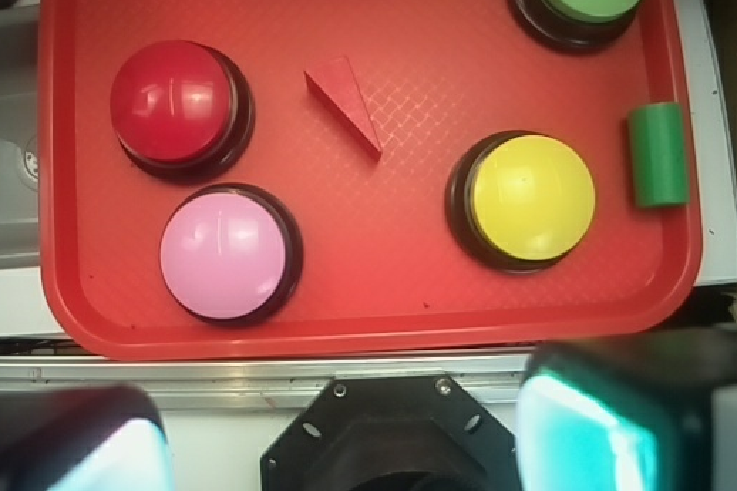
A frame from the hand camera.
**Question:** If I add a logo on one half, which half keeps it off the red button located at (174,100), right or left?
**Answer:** right

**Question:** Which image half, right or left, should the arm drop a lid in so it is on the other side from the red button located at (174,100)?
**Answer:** right

